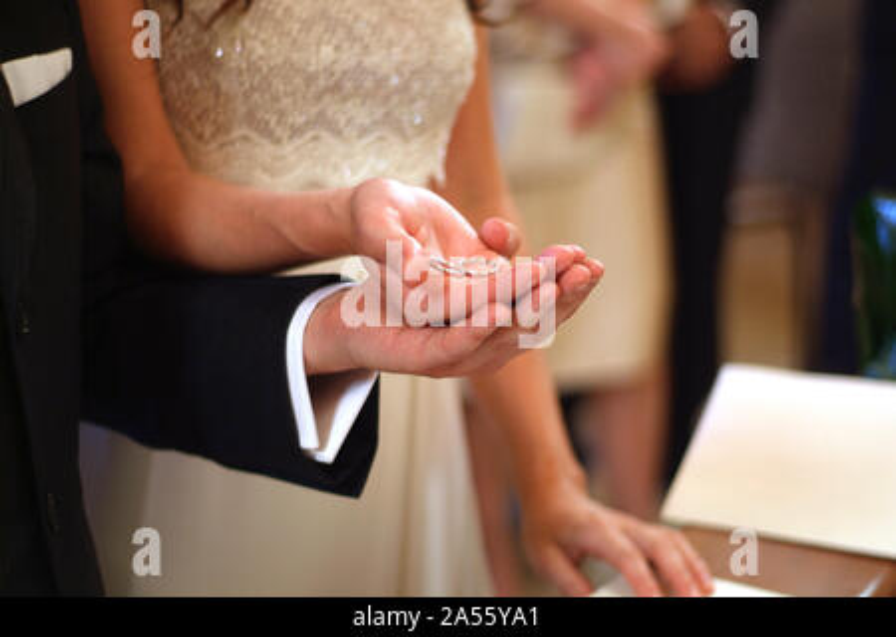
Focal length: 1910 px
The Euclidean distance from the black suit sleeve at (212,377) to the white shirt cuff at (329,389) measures 0.08 m.
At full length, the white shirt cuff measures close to 0.12 m.
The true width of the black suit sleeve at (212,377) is 0.13 m.
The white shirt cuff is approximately 0.06 m in width.
